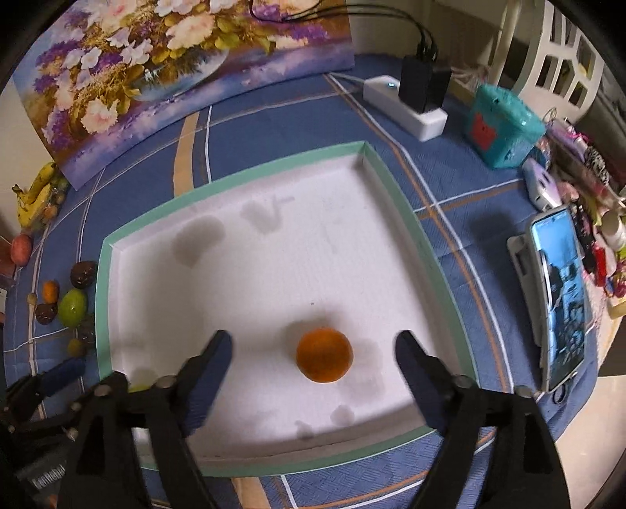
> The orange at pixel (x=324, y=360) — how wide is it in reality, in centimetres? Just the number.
4
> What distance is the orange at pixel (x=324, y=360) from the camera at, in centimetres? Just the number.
13
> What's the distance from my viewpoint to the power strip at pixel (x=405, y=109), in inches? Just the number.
9
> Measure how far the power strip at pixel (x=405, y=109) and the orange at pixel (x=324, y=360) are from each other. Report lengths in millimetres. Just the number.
270
